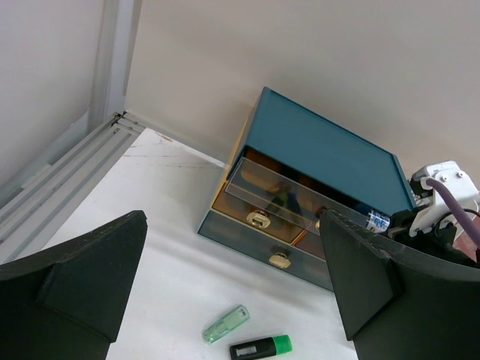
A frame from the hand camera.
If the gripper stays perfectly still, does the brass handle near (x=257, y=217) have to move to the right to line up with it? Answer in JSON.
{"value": false}
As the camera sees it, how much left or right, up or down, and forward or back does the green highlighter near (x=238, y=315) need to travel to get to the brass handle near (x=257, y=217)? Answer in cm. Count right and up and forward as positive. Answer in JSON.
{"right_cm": 3.1, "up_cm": 15.7, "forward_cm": 1.5}
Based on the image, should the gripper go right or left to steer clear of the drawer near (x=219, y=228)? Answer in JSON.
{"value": "right"}
